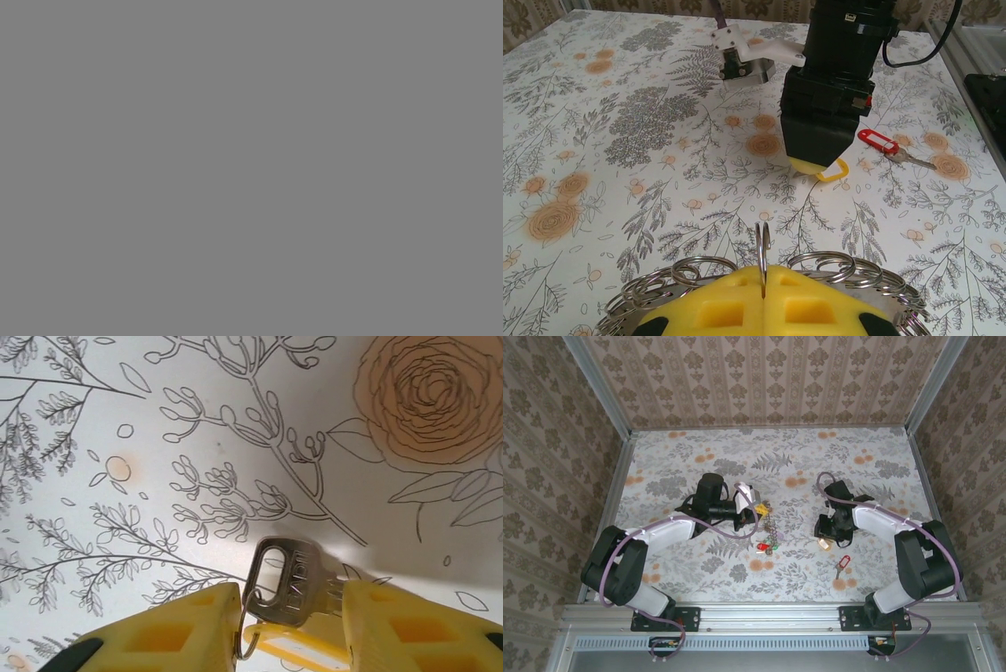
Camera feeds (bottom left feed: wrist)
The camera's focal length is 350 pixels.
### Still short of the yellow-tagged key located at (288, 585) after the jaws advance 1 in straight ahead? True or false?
False.

